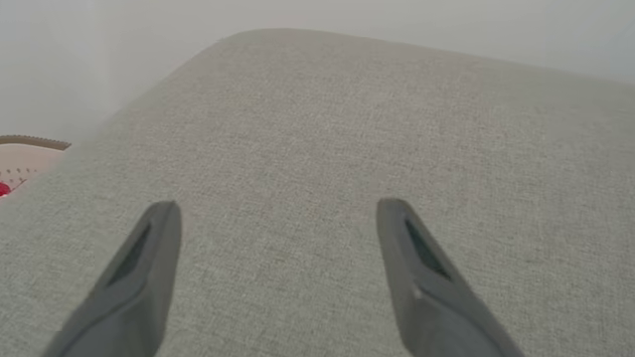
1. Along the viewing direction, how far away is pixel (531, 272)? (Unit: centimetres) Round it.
26 cm or so.
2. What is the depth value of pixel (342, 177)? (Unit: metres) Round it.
About 0.31 m.
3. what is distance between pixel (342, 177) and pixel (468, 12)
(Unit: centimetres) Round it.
Best guess: 41 cm.
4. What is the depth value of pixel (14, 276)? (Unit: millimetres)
Close to 246 mm.
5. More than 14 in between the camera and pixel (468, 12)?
Yes
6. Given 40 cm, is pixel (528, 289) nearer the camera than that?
Yes
